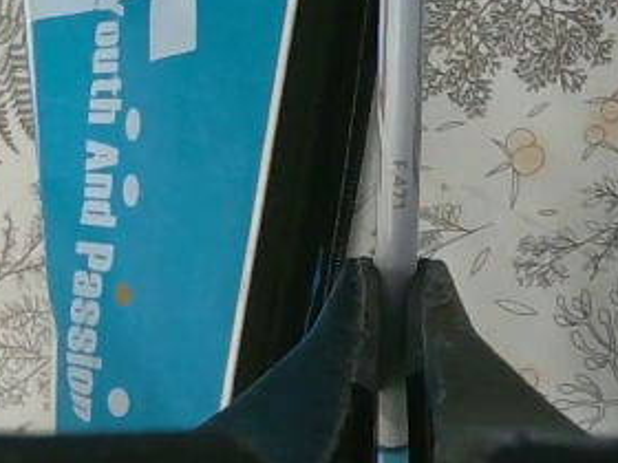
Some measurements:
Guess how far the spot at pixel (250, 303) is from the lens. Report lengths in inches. 11 in.
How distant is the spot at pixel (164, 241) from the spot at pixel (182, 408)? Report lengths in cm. 6 cm.
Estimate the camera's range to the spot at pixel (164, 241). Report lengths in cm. 31 cm.
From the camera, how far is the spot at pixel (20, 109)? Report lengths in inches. 15 in.
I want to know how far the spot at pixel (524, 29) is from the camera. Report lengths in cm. 26 cm.
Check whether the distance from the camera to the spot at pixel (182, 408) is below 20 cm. No.
